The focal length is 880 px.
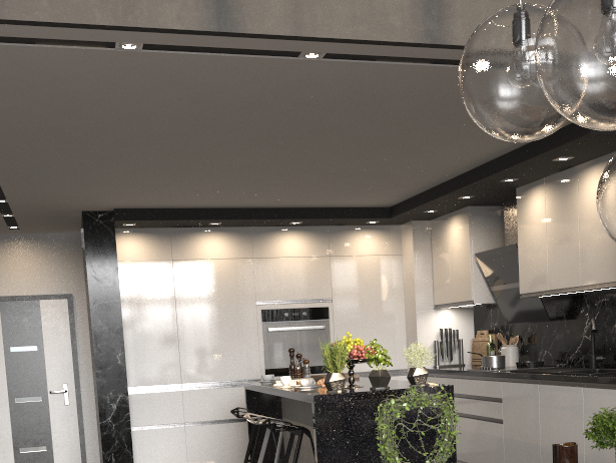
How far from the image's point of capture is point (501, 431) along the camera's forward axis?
6.62 meters

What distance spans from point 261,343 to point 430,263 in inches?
69.9

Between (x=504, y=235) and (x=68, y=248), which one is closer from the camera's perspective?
(x=504, y=235)

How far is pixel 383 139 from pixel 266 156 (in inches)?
31.3

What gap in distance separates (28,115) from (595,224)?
137 inches

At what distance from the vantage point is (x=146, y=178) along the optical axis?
21.0 ft

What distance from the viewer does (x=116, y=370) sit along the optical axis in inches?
298

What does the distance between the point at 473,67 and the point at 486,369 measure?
5684 millimetres

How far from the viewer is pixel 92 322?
7.57 metres

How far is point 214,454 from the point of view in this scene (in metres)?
7.99

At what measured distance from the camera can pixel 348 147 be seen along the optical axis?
5679mm

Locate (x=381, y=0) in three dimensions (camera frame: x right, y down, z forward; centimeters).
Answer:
(30, -89, 376)

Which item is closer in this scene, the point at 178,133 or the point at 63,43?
the point at 63,43

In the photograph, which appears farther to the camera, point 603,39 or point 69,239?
point 69,239

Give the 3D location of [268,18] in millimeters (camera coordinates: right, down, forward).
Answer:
(-142, -790, 3633)

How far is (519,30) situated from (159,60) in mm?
2498

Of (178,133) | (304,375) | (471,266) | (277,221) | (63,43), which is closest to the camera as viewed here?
(63,43)

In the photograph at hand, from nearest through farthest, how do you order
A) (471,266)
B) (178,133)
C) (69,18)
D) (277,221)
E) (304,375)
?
1. (69,18)
2. (178,133)
3. (304,375)
4. (471,266)
5. (277,221)

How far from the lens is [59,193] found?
269 inches

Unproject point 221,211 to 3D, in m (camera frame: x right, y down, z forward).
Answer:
(-0.74, -0.15, 7.85)

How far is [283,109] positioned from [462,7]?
3.91ft

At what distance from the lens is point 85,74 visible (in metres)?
4.04

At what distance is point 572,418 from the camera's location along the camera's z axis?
18.5 ft
